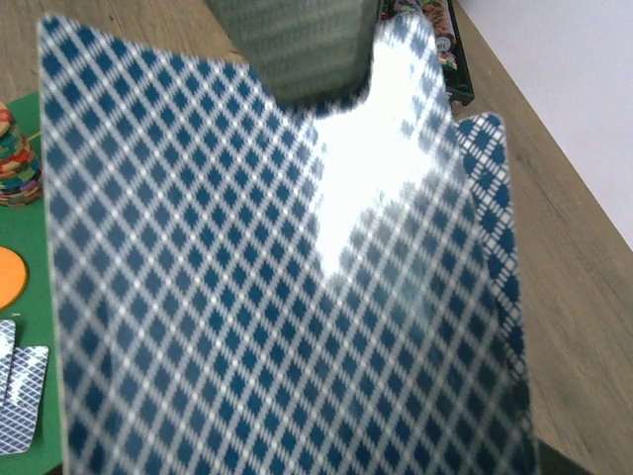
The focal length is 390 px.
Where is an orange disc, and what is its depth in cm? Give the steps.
Pixel: (14, 274)
Opposite edges: (13, 252), (13, 301)
Size in pixels = 301 − 252 = 49 px
Real size ≈ 3.4 cm
Depth = focal length × real size ÷ size in pixels = 390 × 3.4 ÷ 49 = 27.1 cm
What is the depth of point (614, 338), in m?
0.415
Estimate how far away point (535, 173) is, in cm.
49.7
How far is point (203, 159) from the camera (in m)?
0.062
